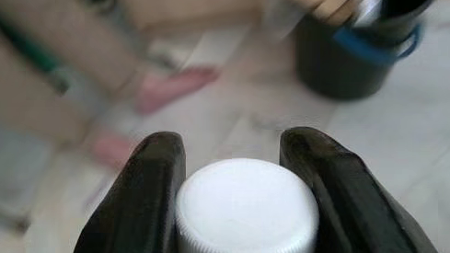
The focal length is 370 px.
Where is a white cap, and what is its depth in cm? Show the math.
Pixel: (248, 213)
Edges: (178, 235), (316, 235)
Size in pixels = 316 − 178 = 138 px
True size ≈ 2.5 cm
Depth = focal length × true size / size in pixels = 370 × 2.5 / 138 = 6.7 cm
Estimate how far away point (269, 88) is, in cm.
93.2
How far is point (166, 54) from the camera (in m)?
1.082
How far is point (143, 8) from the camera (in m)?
1.002
